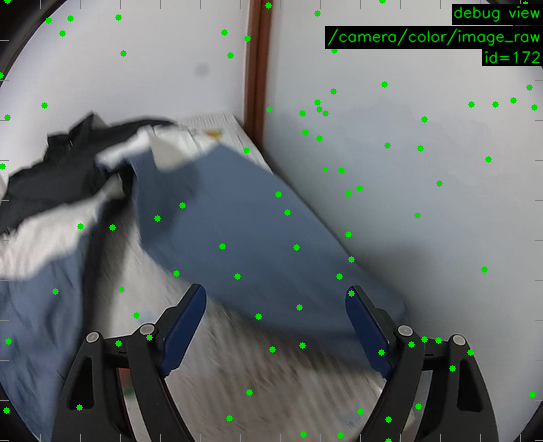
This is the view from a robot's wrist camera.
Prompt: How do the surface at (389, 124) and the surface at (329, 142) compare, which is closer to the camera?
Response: Closer: the surface at (389, 124)

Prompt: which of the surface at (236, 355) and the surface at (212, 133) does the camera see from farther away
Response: The surface at (212, 133), I'd say.

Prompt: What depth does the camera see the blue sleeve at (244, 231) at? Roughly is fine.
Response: Roughly 191 mm from the viewpoint.

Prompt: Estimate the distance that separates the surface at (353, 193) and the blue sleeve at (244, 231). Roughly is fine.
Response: Around 176 mm, point to point.

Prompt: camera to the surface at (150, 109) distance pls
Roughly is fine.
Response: It's about 416 mm away.

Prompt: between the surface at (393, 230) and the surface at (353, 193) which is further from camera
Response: The surface at (353, 193) is farther.

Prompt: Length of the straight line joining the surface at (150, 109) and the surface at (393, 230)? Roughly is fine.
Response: Close to 605 mm.

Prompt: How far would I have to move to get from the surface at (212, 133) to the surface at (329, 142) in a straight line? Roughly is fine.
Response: It's about 219 mm.

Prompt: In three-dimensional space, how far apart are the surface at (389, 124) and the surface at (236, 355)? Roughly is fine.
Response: About 274 mm.

